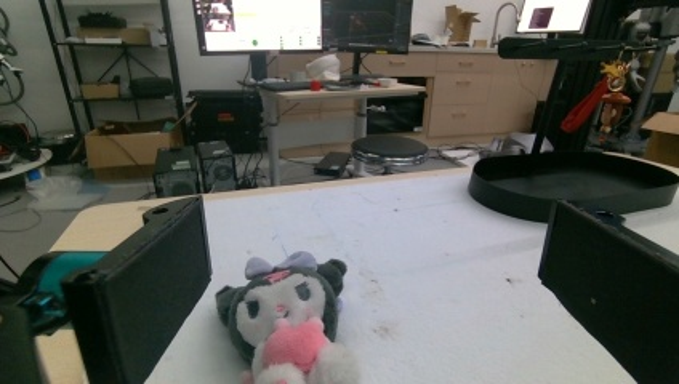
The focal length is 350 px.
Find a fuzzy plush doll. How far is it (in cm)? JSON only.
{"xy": [279, 312], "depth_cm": 18.4}
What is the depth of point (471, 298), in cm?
27.0
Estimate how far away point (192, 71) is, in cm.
276.1
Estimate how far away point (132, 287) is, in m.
0.060
